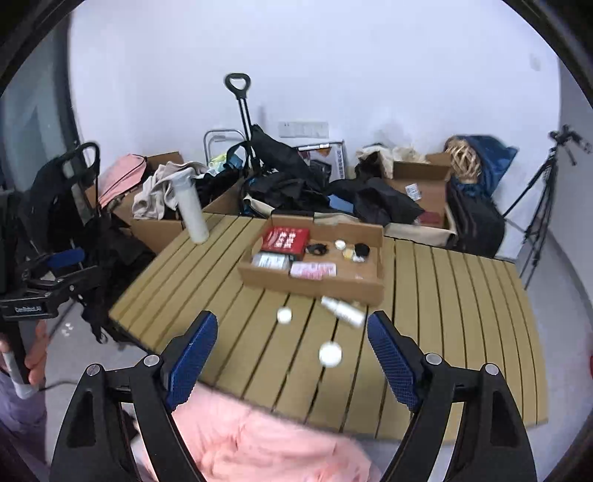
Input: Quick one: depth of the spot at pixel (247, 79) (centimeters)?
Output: 75.4 cm.
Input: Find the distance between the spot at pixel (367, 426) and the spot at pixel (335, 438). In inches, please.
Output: 2.2 in.
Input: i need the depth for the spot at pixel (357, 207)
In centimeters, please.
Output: 65.4 cm.
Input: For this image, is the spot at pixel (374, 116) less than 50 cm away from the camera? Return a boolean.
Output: False
